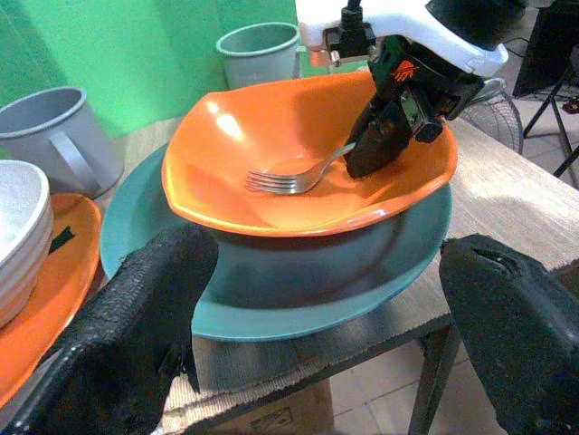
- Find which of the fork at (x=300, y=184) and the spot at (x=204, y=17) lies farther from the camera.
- The spot at (x=204, y=17)
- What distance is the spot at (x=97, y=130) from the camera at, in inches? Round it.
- Approximately 13 in
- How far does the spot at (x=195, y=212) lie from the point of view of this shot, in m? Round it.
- Approximately 0.19 m
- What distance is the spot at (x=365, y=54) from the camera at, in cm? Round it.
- Approximately 16 cm
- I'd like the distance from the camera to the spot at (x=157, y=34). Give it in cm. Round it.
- Approximately 37 cm
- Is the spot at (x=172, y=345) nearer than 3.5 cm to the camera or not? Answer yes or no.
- No
